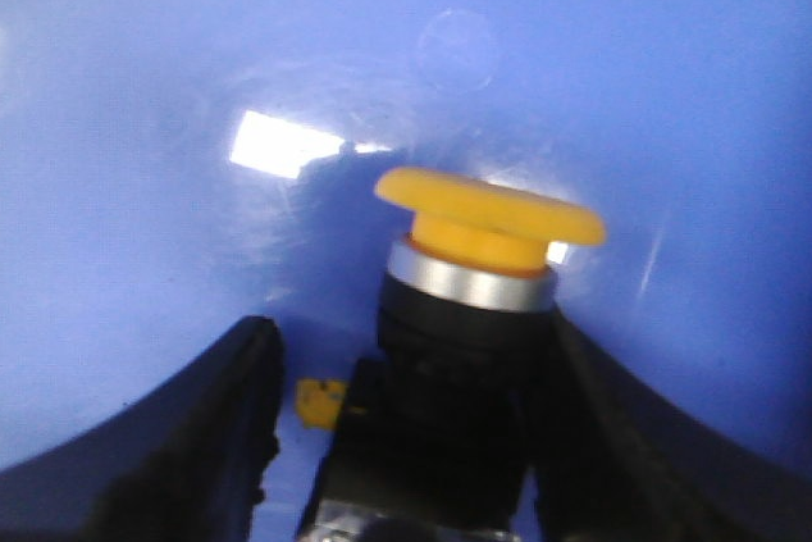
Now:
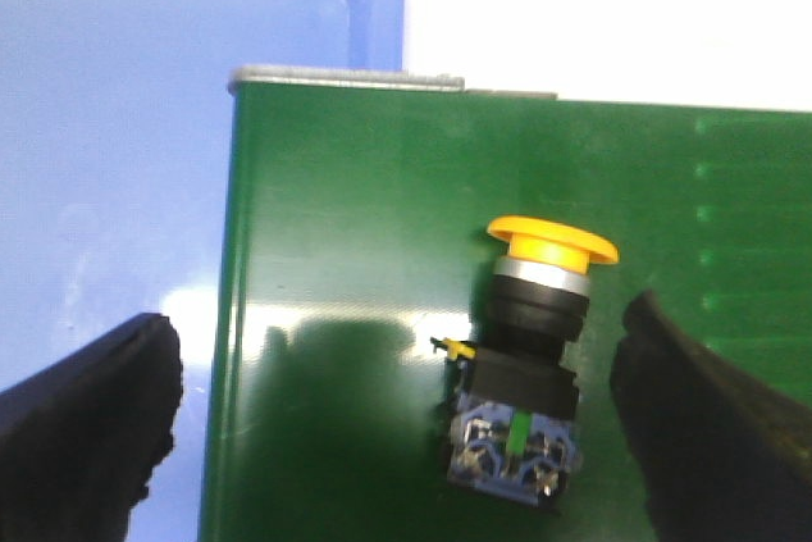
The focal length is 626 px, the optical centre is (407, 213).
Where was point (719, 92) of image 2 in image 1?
out of view
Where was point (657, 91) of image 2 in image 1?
out of view
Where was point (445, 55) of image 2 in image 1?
out of view
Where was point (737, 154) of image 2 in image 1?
out of view
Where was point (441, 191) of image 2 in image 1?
out of view
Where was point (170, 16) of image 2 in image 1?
out of view
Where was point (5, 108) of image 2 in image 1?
out of view
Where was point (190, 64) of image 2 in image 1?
out of view
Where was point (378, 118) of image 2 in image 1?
out of view
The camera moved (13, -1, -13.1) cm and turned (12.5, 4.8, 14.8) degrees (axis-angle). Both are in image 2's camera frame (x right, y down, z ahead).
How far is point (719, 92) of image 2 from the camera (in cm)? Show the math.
In image 1: out of view, so can't triangulate
Depth by eye: about 28.7 cm
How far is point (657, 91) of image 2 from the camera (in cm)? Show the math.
In image 1: out of view, so can't triangulate
Depth by eye: about 28.7 cm
